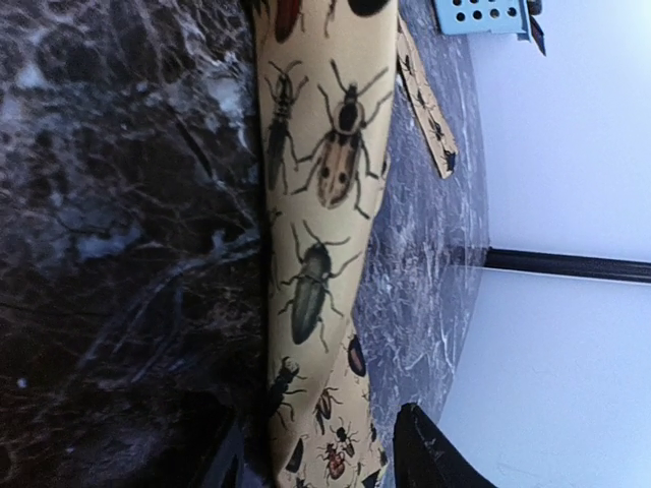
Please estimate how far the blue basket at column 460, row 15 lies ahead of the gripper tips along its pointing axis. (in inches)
9.8in more.
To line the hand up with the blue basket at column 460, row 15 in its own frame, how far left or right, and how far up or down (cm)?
It's 12.7cm right and 16.5cm up.
